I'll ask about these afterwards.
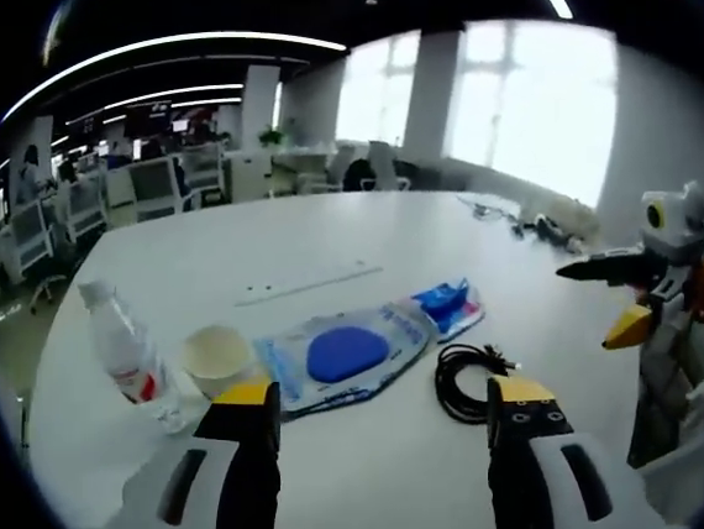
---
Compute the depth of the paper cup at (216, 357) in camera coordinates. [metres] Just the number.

0.21

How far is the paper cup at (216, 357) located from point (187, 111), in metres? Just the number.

6.48

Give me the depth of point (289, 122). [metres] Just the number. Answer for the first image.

5.46

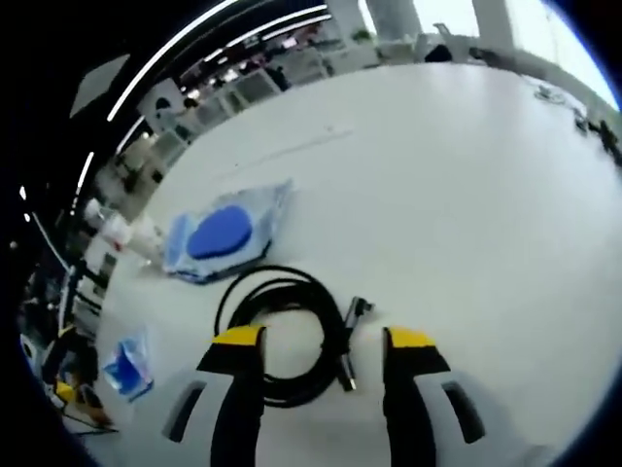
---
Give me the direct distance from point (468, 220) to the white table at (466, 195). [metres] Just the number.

0.03

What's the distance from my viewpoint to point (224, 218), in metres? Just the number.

0.25

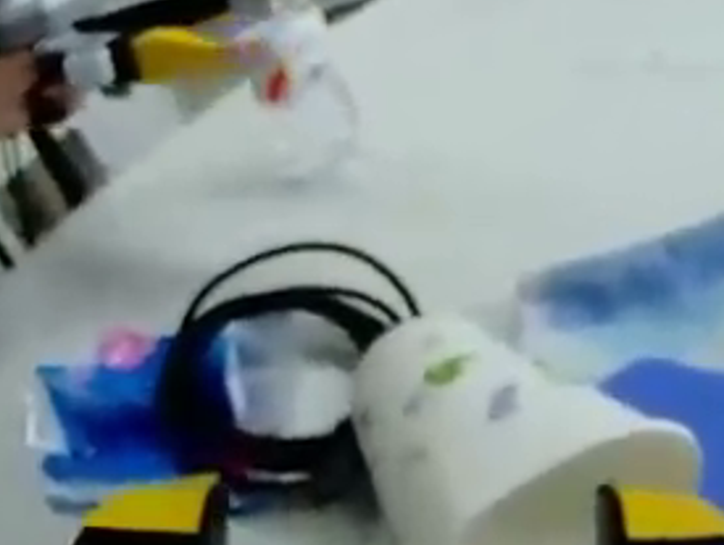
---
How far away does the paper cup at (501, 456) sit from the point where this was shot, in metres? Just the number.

0.10

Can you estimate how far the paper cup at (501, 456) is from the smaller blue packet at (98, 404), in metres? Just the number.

0.22

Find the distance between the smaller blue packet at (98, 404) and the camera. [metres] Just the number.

0.25

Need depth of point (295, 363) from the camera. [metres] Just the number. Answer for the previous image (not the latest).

0.13

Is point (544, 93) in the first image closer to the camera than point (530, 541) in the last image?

No

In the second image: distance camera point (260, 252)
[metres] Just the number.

0.19

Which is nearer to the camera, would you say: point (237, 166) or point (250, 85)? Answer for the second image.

point (237, 166)

